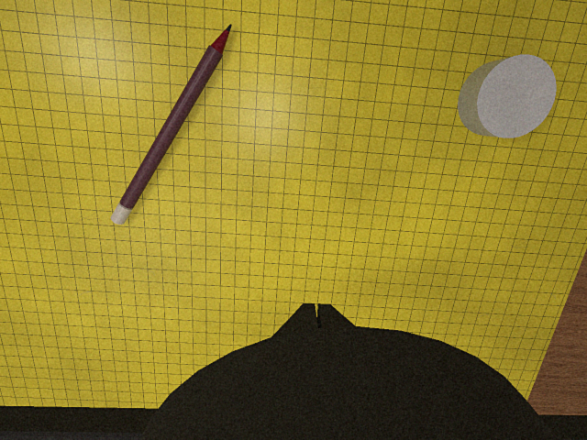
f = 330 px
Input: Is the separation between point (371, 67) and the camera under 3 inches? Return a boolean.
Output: False
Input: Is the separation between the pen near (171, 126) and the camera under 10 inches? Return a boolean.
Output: True
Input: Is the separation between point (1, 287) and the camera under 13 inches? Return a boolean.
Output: True
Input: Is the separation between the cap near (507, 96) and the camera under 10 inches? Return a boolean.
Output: True
